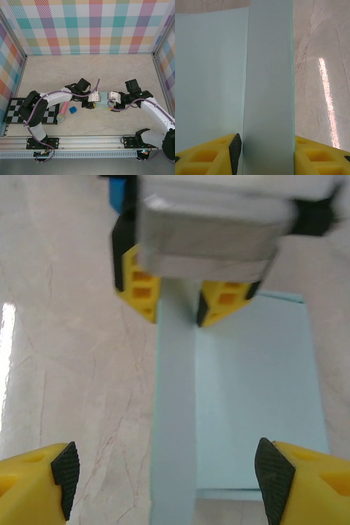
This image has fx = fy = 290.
<question>Can you tell how far the paper box at (255, 394) is from the camera, in centimeters? No need to be exact. Write numbers in words.</question>
<answer>twenty centimetres</answer>
<question>Taking 10 centimetres as the threshold, is the point at (327, 396) beyond it from the camera? (yes/no)</question>
<answer>yes</answer>
<question>Distance from the paper box at (255, 394) to the point at (327, 396), in centimeters? No need to be exact. Write numbers in words.</question>
<answer>eleven centimetres</answer>
<question>Check which of the point at (25, 352) and the point at (166, 387) is farther from the camera.</question>
<answer>the point at (25, 352)</answer>
<question>Which one is deeper in the image, the point at (144, 454) or the point at (56, 218)?</question>
<answer>the point at (56, 218)</answer>
<question>At what distance from the camera does the point at (278, 334) appear, in centimeters? No need to be exact. Write numbers in words.</question>
<answer>twenty-two centimetres</answer>
